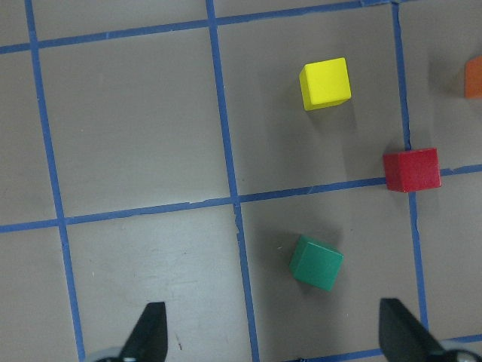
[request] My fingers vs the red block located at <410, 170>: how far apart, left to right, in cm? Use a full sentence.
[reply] The horizontal offset in the image from the tool tip to the red block located at <410, 170> is 18.9 cm right.
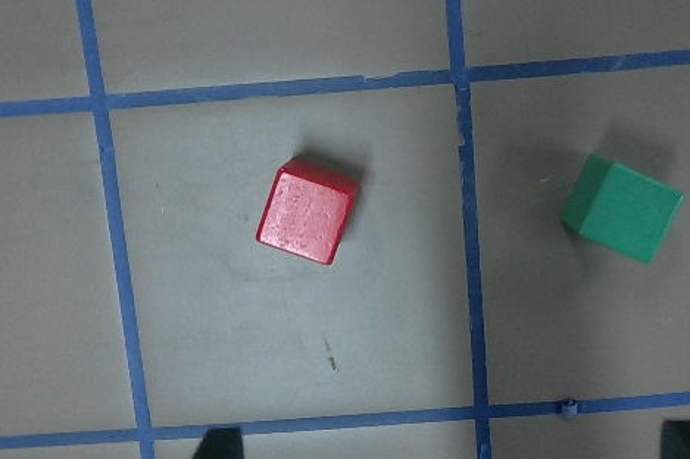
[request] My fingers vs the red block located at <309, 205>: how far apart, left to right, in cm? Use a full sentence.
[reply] The horizontal offset in the image from the tool tip to the red block located at <309, 205> is 6.5 cm left.
